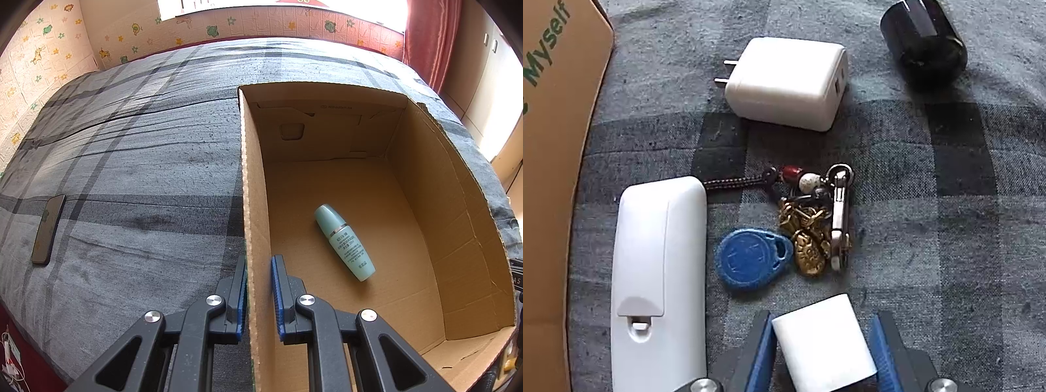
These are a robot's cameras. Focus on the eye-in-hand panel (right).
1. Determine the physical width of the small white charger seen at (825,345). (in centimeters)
approx. 2.6 cm
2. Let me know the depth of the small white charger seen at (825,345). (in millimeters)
approx. 106 mm
